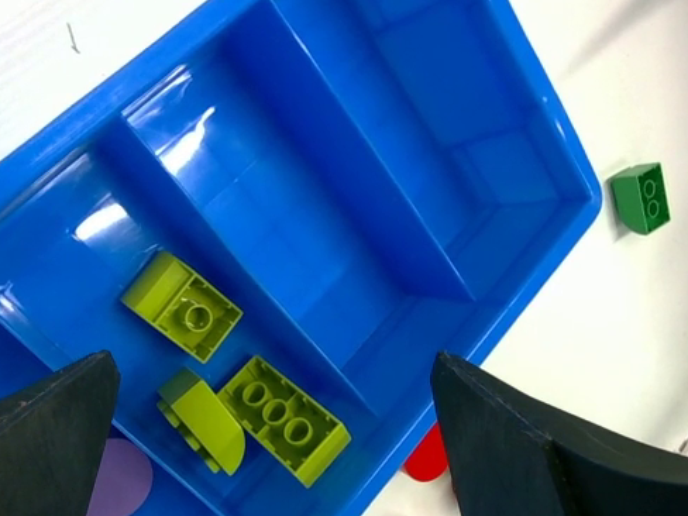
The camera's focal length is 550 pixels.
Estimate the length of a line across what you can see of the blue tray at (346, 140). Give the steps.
True size ≈ 19.6 cm
Edge pixels: (56, 121), (430, 425)
Size in pixels = √((430 − 56)² + (425 − 121)²) = 482 px
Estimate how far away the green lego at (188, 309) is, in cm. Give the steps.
True size ≈ 4.9 cm
Edge pixels: (141, 273), (224, 337)
Size in pixels = √((224 − 141)² + (337 − 273)²) = 105 px
Depth = focal length × true size ÷ size in pixels = 550 × 4.9 ÷ 105 = 25.7 cm
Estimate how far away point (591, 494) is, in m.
0.071
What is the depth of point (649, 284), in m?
0.456
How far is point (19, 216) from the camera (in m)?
0.242
